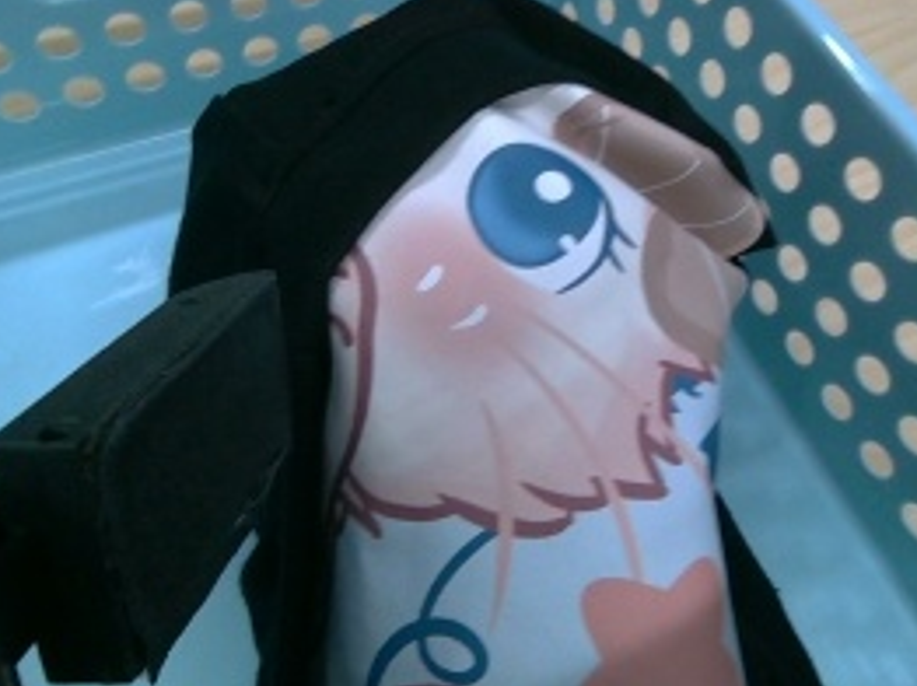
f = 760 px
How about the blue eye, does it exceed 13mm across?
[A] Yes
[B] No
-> [A]
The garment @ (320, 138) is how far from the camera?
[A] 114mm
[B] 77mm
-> [A]
